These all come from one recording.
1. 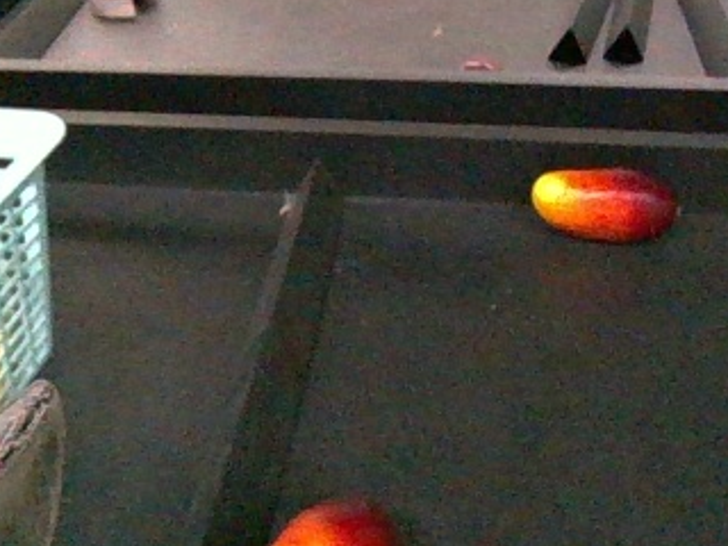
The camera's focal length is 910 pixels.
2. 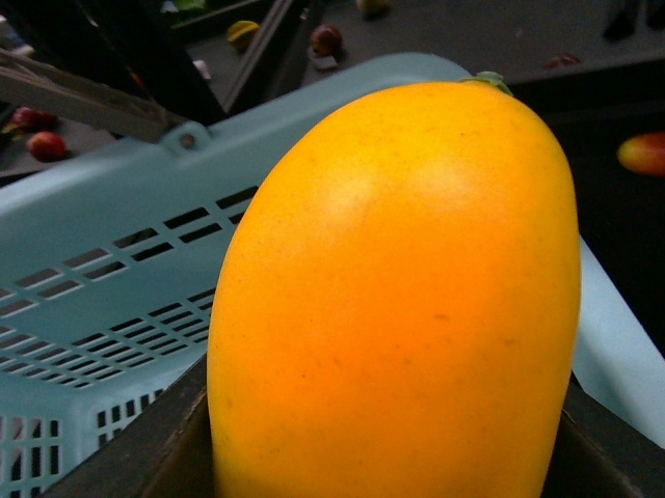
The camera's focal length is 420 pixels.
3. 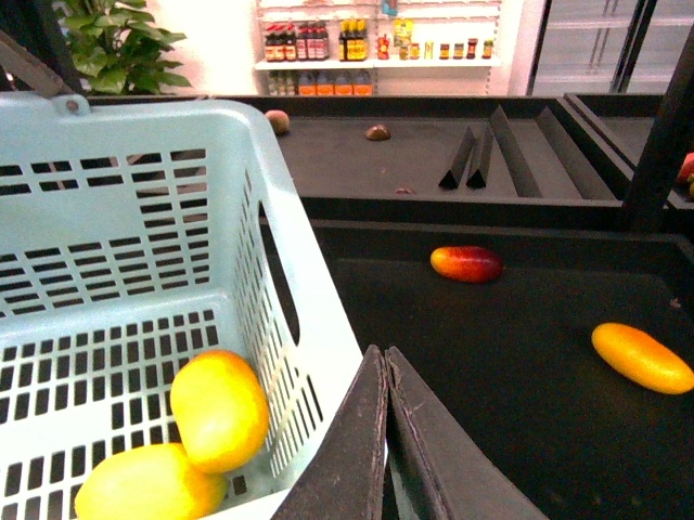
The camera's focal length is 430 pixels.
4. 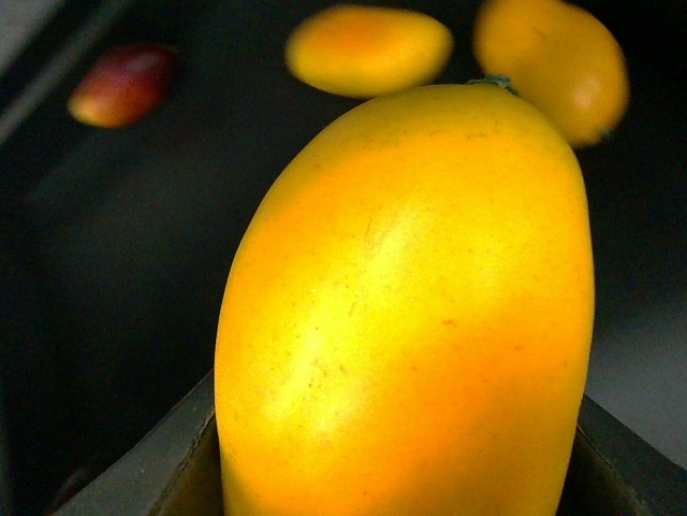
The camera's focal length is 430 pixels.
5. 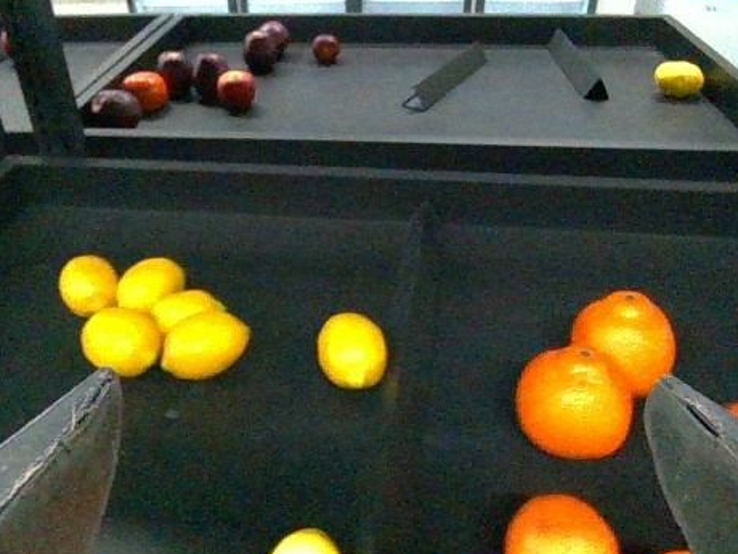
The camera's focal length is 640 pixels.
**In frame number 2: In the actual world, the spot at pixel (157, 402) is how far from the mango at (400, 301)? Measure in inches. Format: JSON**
{"value_in": 1.8}

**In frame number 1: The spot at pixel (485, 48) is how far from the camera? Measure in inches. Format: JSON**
{"value_in": 46.2}

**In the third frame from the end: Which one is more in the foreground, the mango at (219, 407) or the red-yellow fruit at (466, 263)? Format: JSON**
{"value": "mango"}

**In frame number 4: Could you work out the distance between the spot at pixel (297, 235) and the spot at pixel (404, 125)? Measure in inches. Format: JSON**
{"value_in": 0.9}

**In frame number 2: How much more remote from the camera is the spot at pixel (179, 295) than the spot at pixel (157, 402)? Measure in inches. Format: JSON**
{"value_in": 7.8}

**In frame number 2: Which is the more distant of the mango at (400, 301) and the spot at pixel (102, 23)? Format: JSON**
{"value": "spot at pixel (102, 23)"}

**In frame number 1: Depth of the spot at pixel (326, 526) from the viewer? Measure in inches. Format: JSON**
{"value_in": 20.9}

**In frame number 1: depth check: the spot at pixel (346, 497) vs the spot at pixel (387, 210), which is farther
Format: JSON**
{"value": "spot at pixel (387, 210)"}

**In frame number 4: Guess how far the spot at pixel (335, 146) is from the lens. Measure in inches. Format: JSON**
{"value_in": 2.7}

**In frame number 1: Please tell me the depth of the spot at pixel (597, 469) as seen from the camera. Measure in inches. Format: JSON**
{"value_in": 24.2}

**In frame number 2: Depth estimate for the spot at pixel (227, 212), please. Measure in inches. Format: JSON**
{"value_in": 8.8}

